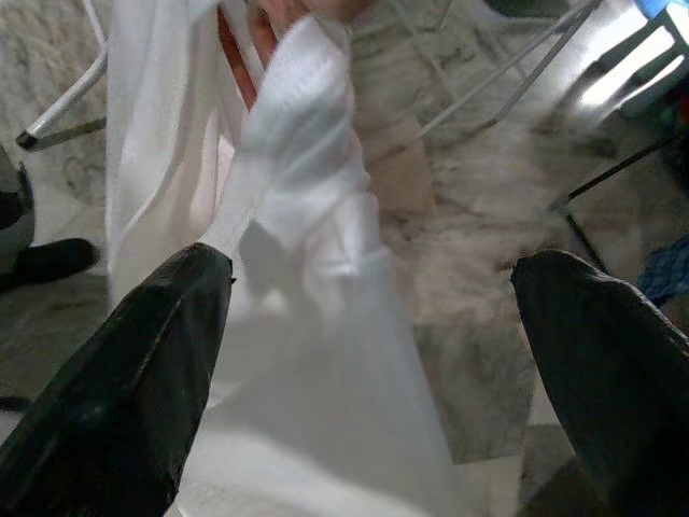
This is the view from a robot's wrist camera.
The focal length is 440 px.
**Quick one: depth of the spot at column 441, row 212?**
Depth: 111.6 centimetres.

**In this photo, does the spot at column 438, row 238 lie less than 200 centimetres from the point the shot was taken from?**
yes

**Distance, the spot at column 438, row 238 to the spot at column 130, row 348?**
The distance is about 105.3 centimetres.

